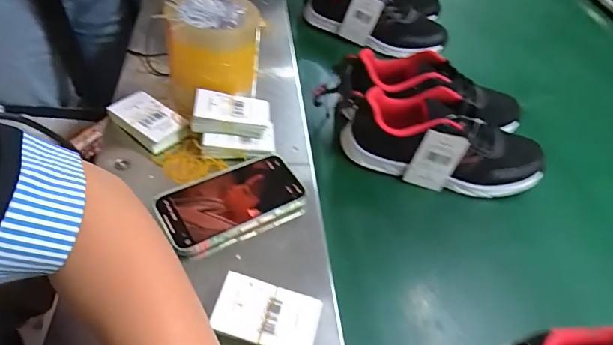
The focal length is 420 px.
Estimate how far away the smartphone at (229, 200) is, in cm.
44.2
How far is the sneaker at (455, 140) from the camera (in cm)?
52.8
